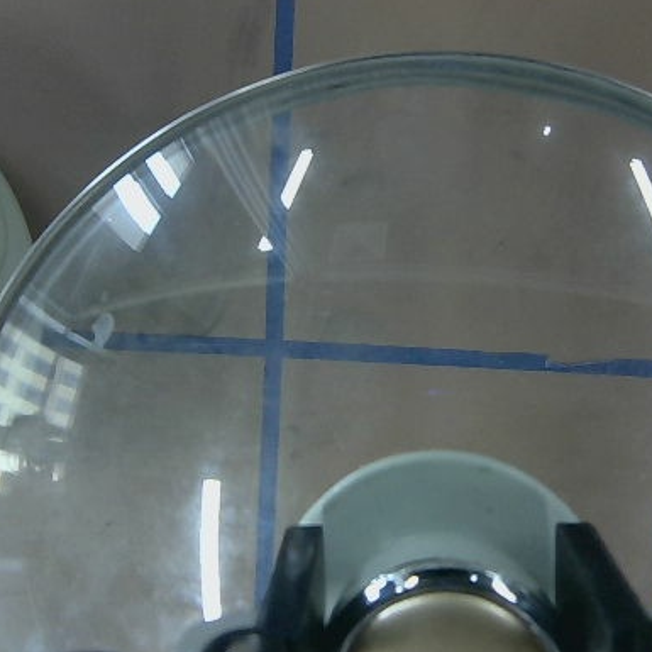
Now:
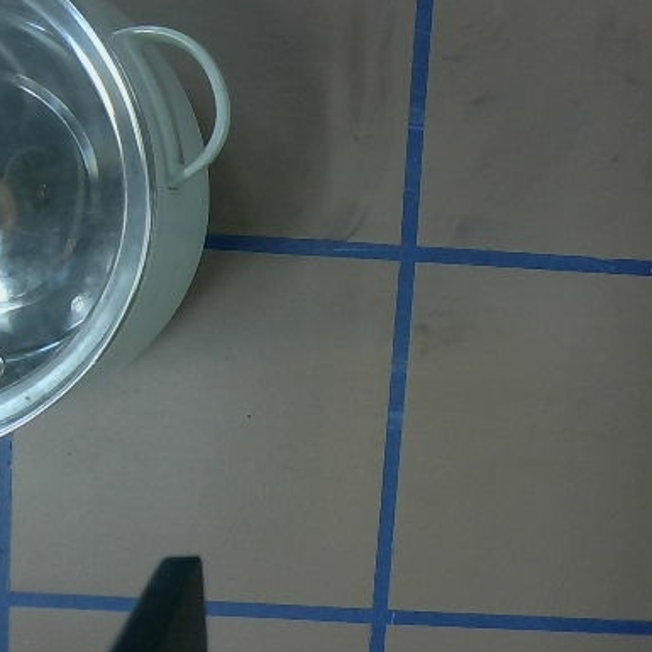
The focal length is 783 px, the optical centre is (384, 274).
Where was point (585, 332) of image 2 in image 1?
[472, 433]
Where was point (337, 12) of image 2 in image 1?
[186, 87]
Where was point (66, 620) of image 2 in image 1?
out of view
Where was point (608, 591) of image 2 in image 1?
out of view
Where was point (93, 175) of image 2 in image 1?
out of view
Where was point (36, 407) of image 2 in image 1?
out of view
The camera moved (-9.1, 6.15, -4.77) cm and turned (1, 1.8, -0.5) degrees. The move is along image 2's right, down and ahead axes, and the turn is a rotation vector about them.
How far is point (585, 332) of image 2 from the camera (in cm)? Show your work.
In image 1: (472, 433)
Lens distortion: small
With the camera's turn undone = (472, 433) rotated by (-1, -1.8, 0.5) degrees = (446, 447)
Disparity in x = 446 - 585 = -139 px
Pixels from centre = 446 - 384 = 62 px
Depth = (focal length * move right - pixels from centre * move ahead) / disparity = (783 * (-9.1) - 62 * (-4.77)) / (-139) = (-7125.3 - (-295.74)) / (-139) = -6829.56 / (-139) = 49.1 cm
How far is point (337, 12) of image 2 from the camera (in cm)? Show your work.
In image 1: (186, 87)
Lens distortion: small
With the camera's turn undone = (186, 87) rotated by (-1, -1.8, 0.5) degrees = (162, 98)
Disparity in x = 162 - 337 = -175 px
Pixels from centre = 162 - 384 = -222 px
Depth = (focal length * move right - pixels from centre * move ahead) / disparity = (783 * (-9.1) - (-222) * (-4.77)) / (-175) = (-7125.3 - 1058.94) / (-175) = -8184.24 / (-175) = 46.8 cm
